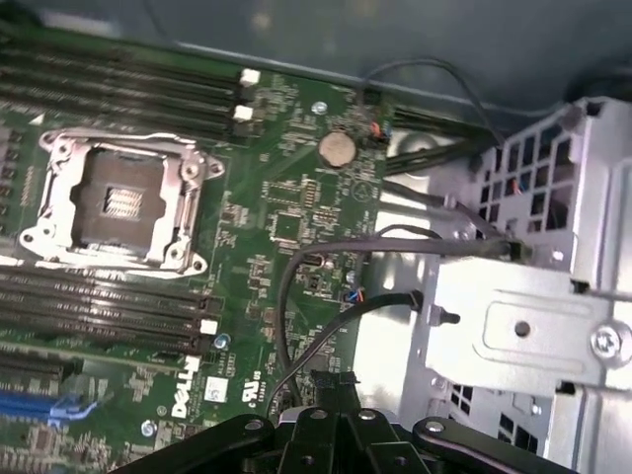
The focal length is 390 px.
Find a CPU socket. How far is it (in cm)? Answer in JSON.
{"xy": [121, 193], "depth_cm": 21.5}
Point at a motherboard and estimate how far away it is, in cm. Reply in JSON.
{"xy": [168, 177], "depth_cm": 21.5}
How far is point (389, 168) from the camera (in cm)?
24.1
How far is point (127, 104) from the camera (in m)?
0.22
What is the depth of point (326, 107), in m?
0.23
